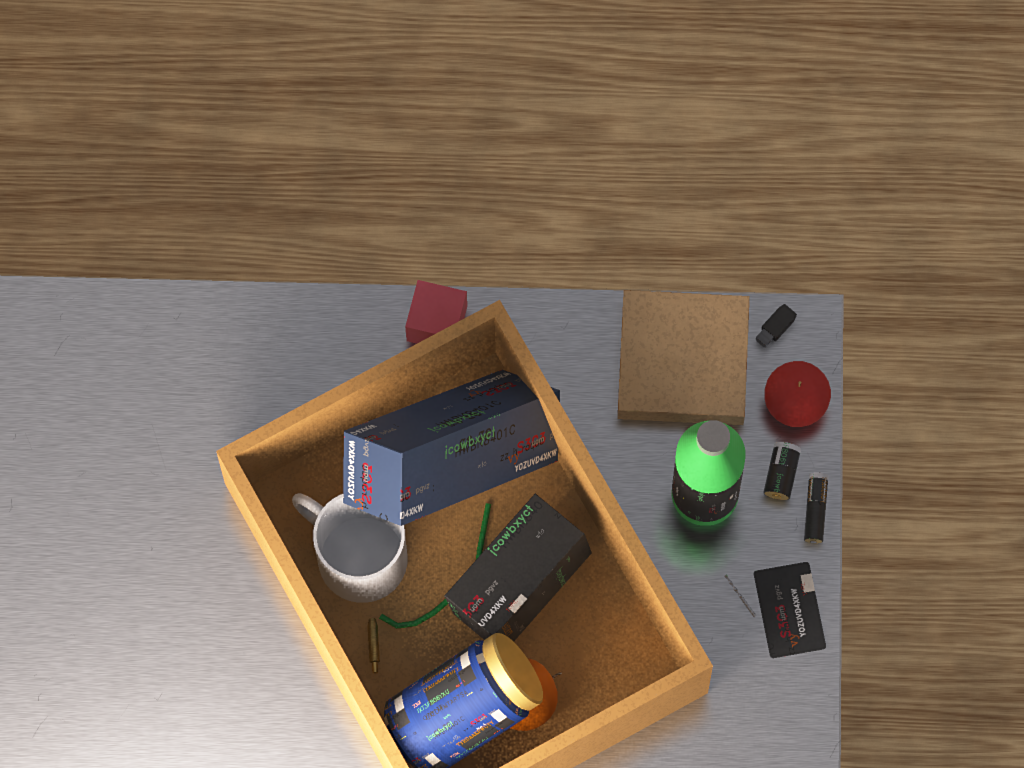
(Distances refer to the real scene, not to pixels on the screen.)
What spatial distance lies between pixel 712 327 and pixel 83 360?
60.3cm

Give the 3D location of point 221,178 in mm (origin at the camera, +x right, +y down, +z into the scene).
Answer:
(-337, -238, 5077)

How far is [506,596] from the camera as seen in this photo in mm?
4049

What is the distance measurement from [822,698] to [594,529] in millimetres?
268

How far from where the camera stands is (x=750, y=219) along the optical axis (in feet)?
16.600

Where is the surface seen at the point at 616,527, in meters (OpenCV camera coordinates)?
(0.096, 0.132, 4.028)

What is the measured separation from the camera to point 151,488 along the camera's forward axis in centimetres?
416.4

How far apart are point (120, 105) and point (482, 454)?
121.1cm

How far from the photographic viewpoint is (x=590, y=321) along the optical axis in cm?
420.7

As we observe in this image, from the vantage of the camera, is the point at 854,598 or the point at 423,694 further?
the point at 854,598

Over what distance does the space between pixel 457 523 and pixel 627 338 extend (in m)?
0.240

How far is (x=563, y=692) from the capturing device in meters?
4.104

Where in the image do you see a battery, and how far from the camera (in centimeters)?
(816, 507), 413.6 centimeters

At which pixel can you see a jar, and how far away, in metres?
(463,703), 3.965 metres

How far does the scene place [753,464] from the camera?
4.167 metres

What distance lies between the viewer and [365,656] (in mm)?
4115

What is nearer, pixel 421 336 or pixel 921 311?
pixel 421 336

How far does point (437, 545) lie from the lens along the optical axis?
163.14 inches
